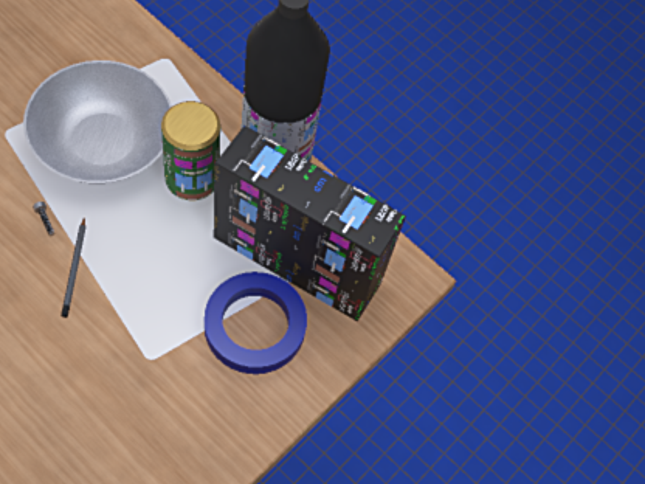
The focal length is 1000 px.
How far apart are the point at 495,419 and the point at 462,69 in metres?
0.814

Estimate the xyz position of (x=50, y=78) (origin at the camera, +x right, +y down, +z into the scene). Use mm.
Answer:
(-331, -199, 1221)

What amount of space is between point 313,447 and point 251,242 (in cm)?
77.2

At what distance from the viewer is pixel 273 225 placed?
3.563ft

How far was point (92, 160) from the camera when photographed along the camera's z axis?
122.3 cm

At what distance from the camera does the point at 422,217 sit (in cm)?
206.7

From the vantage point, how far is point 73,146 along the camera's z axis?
1229 millimetres

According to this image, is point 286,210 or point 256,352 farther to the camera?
point 256,352

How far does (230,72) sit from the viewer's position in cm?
218.4

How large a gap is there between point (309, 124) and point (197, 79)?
9.63 inches

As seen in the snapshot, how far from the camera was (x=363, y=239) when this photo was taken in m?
1.021

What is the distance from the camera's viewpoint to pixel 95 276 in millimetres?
1158

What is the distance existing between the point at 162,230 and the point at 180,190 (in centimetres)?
5.3

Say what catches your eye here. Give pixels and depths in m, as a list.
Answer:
- bottle [286, 73]: 1.022 m
- box [303, 222]: 1.044 m
- bowl [96, 121]: 1.249 m

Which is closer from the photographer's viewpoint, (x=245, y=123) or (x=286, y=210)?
(x=286, y=210)

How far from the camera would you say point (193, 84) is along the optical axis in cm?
129.5

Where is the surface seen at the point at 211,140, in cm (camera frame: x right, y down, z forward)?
(-12.4, -11.3, 111.7)
